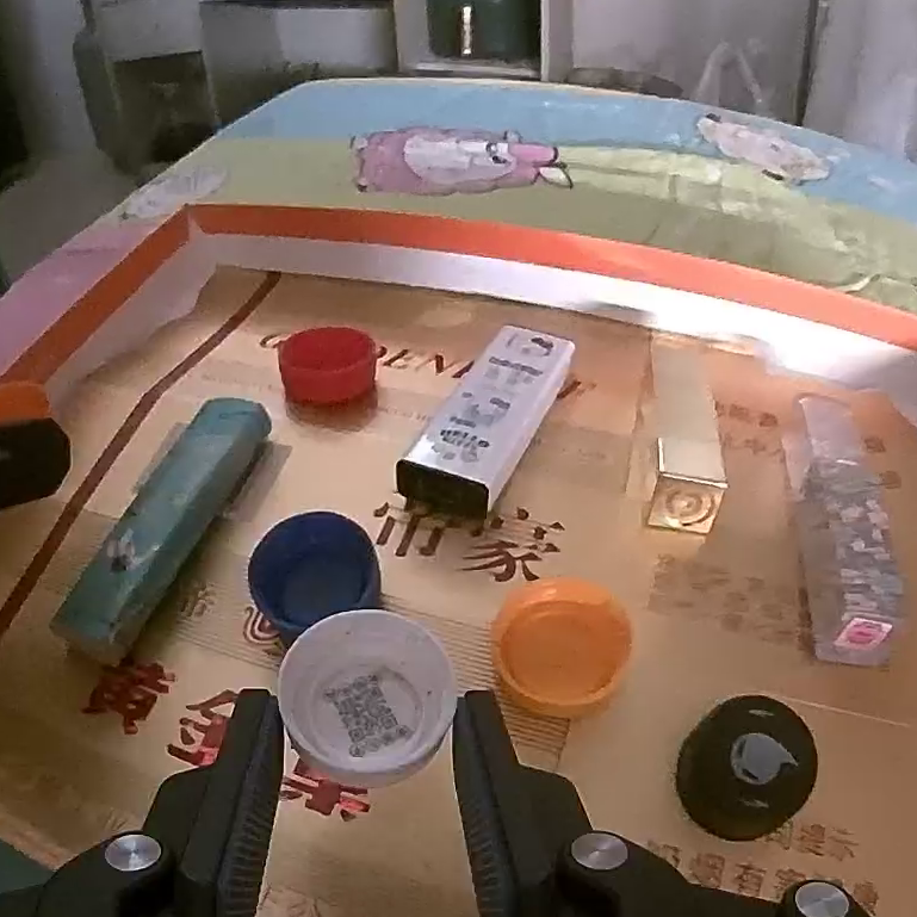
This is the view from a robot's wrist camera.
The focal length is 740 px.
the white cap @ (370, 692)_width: 30 millimetres
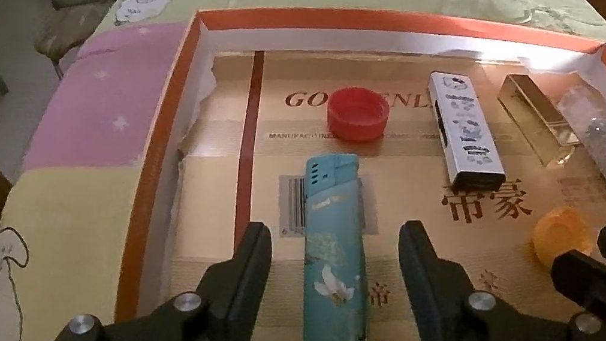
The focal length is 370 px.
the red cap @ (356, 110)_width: 30 millimetres
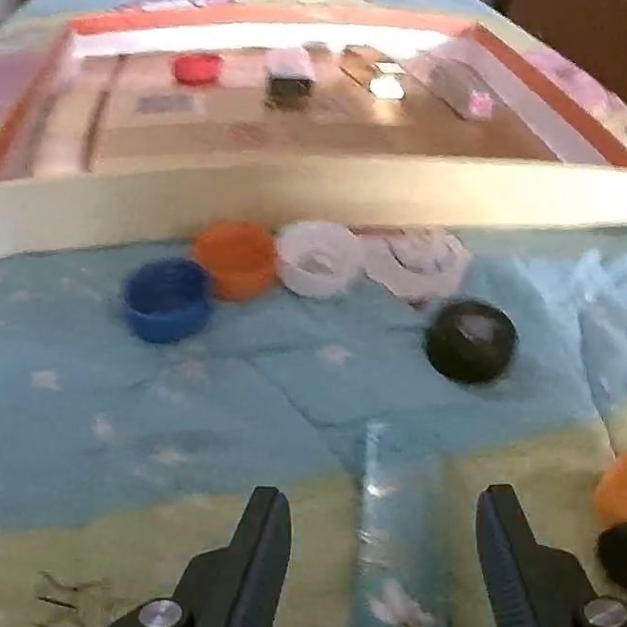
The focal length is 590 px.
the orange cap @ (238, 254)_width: 28 millimetres
